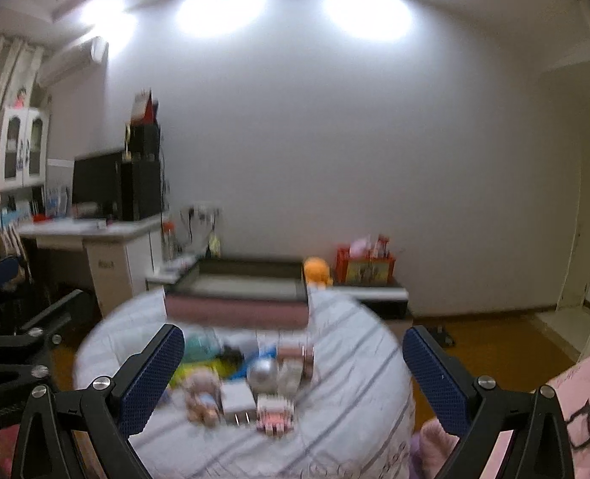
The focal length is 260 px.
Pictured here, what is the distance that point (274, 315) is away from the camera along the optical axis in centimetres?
45.8

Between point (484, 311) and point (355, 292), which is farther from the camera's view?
point (484, 311)

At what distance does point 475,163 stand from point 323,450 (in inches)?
77.25

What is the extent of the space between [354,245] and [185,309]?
3.918ft

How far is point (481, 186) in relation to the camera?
1.524 meters

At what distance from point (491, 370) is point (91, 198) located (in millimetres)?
2867

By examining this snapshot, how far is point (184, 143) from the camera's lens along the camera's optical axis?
4.882 feet

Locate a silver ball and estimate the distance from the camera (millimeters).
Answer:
(263, 372), 294 millimeters

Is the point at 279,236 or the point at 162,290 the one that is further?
the point at 279,236

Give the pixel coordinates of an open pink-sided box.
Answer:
(238,295)

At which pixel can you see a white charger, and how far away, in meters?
(236, 399), 0.262 meters

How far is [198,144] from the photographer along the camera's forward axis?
1491 mm

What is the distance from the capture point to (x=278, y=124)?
146.9 cm

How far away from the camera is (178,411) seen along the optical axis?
0.242 meters

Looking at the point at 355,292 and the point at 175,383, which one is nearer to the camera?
the point at 175,383

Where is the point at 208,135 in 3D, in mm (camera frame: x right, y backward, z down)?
(-536, -1481, -651)

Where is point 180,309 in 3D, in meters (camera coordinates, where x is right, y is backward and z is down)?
(-0.219, -0.454, 0.132)

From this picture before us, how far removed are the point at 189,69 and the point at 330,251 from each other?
5.099 ft

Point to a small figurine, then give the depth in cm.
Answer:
(202, 390), 26.3 cm

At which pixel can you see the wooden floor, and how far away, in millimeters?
[488,340], 1447 millimeters

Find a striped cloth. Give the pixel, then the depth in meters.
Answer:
(338, 442), 0.219 meters

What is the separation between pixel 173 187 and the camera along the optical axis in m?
1.553

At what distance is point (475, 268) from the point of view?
1.661 metres
